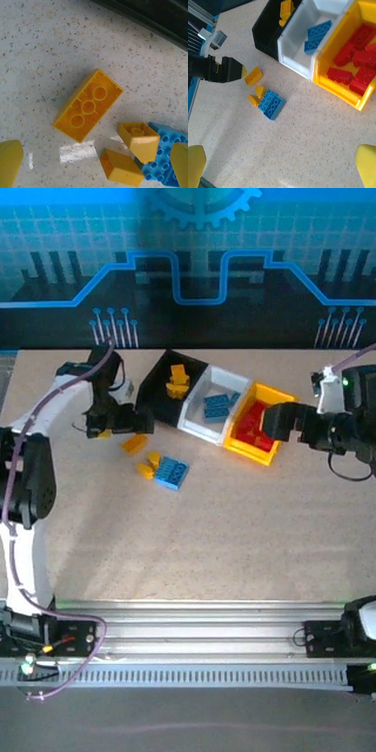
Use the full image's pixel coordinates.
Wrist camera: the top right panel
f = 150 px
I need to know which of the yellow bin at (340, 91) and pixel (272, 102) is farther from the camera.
pixel (272, 102)

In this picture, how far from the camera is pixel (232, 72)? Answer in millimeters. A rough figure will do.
360

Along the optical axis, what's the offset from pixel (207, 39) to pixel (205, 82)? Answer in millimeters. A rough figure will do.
300

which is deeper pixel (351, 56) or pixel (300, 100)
pixel (300, 100)

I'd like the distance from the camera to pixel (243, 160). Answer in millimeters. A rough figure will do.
453

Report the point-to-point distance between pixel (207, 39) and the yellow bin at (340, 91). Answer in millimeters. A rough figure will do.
333

